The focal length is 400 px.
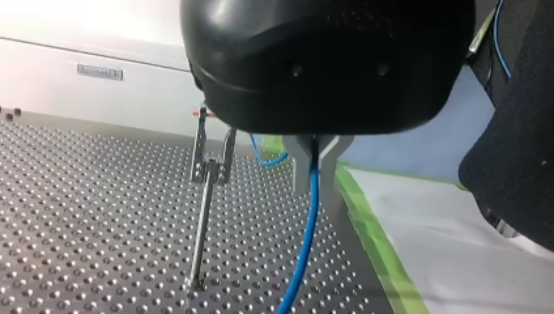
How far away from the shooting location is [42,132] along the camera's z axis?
605mm

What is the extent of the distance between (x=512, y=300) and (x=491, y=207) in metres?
0.311

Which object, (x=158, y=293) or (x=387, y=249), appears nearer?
(x=158, y=293)

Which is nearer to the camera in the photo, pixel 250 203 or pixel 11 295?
pixel 11 295

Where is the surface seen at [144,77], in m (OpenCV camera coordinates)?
(-0.381, -0.254, 1.107)

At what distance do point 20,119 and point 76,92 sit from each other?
50.0cm

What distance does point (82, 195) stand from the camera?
47.0cm

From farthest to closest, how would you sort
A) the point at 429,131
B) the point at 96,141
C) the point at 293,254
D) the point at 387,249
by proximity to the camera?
the point at 429,131 > the point at 96,141 > the point at 387,249 > the point at 293,254

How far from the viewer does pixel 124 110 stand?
1123 millimetres

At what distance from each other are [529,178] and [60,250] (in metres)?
0.711

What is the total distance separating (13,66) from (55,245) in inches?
35.27

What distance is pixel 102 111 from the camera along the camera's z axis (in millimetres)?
1116

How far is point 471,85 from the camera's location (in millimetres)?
1126

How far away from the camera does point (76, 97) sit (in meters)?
1.096

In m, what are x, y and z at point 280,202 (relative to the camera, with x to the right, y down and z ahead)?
(-0.002, 0.046, 0.561)

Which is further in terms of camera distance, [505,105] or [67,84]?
[67,84]

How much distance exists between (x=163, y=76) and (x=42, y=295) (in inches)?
34.73

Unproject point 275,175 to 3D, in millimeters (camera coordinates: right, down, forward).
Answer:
(-10, 11, 642)

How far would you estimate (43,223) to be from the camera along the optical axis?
405 mm

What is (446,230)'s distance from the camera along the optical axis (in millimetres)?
620

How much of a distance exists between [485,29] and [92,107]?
1.125m

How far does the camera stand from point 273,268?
41.6 cm

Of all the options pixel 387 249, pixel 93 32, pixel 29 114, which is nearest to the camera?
pixel 387 249
